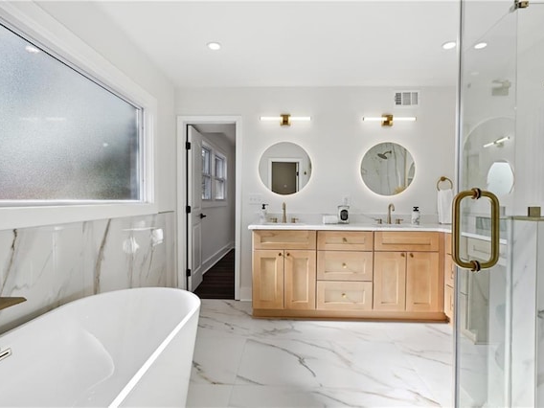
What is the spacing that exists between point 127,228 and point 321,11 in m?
2.11

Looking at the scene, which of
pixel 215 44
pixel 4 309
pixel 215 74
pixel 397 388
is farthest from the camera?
pixel 215 74

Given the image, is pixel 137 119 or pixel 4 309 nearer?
pixel 4 309

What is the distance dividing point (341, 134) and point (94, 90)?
2310mm

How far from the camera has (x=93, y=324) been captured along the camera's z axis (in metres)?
1.59

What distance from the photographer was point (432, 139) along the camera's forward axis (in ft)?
10.1

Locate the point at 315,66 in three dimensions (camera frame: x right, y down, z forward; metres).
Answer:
(0.41, -1.29, 2.64)

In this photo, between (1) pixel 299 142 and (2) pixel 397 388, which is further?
(1) pixel 299 142

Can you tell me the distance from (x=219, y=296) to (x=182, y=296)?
5.41ft

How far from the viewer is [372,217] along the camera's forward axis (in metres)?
3.11

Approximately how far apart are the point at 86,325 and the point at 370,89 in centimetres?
323

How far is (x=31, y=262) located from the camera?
4.66 feet

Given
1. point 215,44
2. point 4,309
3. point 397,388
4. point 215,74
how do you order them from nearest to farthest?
point 4,309 < point 397,388 < point 215,44 < point 215,74

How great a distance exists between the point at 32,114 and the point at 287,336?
2262 mm

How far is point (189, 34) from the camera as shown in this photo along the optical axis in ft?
7.12

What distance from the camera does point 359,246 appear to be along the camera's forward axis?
262 cm

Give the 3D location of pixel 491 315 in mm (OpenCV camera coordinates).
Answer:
(793, 402, 991)

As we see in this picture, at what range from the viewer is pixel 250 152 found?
3.18 m

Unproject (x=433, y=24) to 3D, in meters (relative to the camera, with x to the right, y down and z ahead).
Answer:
(1.15, -1.27, 1.96)

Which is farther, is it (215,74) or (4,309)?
(215,74)

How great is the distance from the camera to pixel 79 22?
5.62 feet

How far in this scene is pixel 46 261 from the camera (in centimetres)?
151

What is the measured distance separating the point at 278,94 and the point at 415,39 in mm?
1432
